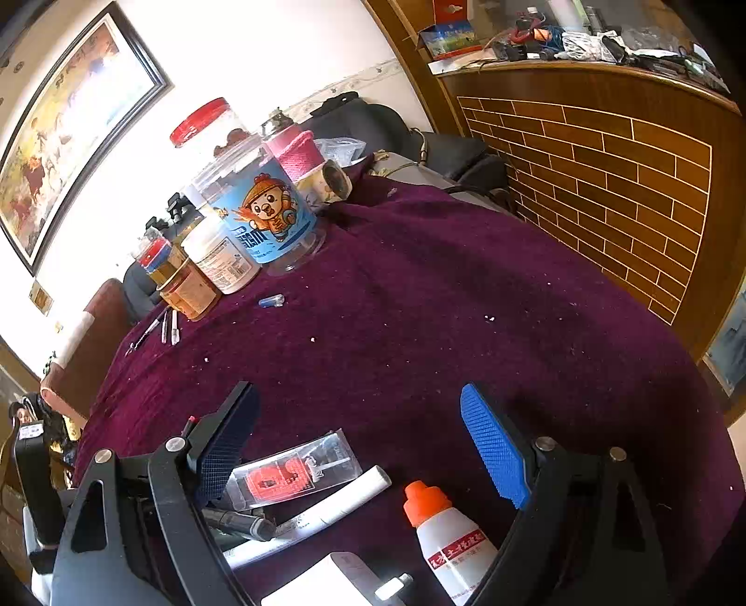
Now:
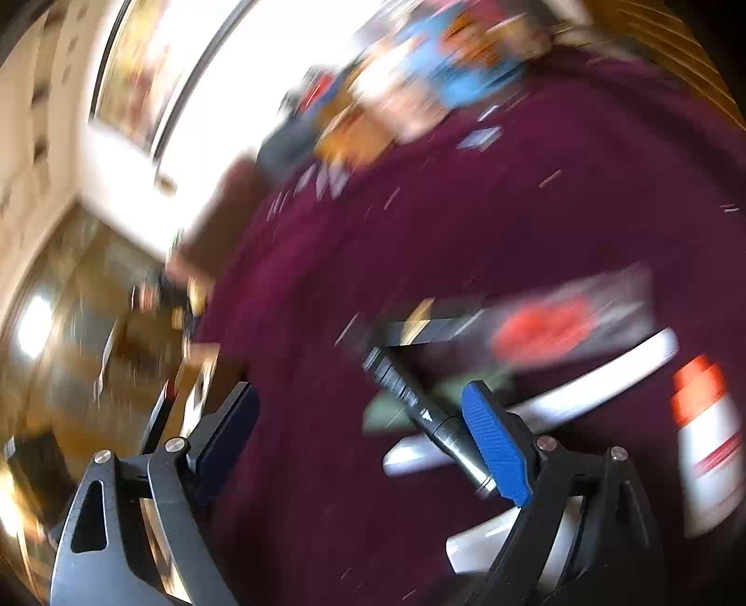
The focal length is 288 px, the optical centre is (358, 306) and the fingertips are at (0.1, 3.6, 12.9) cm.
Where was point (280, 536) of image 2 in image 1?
out of view
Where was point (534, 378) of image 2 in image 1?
[284, 506]
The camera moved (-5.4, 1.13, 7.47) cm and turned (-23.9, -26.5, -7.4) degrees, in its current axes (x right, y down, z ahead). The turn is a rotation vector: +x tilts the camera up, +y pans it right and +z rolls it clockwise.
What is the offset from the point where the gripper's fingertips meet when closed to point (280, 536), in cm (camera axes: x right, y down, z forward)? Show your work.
Same point in image 1: out of view, so can't triangulate
Depth by eye ≈ 16.3 cm
Right of the camera ≈ -6.0 cm
Down from the camera ≈ 17.8 cm
Offset = (right, down, depth) - fingertips = (-6.0, 17.8, 16.3) - (0.1, 3.6, 12.9) = (-6.1, 14.2, 3.4) cm
Between the fingers? no
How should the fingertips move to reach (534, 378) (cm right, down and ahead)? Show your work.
Same point in image 1: (284, 506)
Lens distortion: too large to triangulate
Depth by eye ≈ 11.1 cm
Right of the camera ≈ 8.0 cm
Down from the camera ≈ 3.3 cm
Offset = (right, down, depth) - fingertips = (8.0, 3.3, 11.1) - (0.1, 3.6, 12.9) = (7.9, -0.3, -1.8) cm
Between the fingers? no
